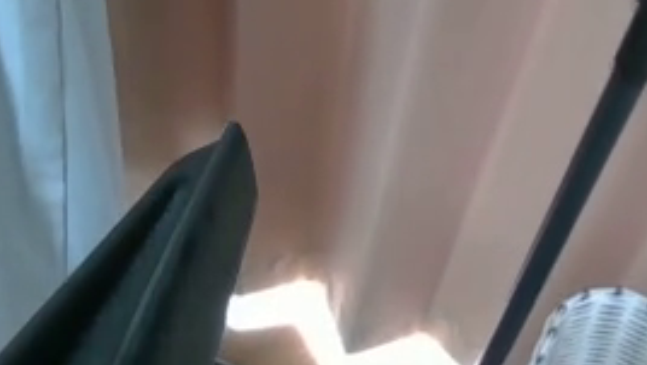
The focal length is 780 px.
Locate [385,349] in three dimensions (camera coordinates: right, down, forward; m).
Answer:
(0.091, 0.233, 1.088)

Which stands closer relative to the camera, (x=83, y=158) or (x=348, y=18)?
(x=83, y=158)

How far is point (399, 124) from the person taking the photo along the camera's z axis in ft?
2.79

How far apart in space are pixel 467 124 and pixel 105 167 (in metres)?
0.40

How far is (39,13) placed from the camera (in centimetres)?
44.0

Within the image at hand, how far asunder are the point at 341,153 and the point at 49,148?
1.462ft

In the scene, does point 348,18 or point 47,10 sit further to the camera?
point 348,18

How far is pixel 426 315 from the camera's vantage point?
107.0 cm

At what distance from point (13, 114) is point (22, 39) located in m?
0.06

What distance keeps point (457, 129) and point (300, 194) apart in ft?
0.83

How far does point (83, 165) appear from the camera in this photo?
21.23 inches

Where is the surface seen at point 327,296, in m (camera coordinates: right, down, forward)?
(0.012, 0.157, 1.093)

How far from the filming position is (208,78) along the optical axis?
0.92m

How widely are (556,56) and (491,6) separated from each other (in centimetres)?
8.0

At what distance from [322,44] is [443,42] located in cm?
13.5

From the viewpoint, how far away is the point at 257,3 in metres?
0.81

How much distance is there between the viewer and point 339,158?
926mm

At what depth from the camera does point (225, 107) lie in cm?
93.7

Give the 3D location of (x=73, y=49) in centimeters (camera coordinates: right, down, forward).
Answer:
(-13.4, -7.4, 47.2)

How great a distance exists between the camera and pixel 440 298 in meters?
1.04
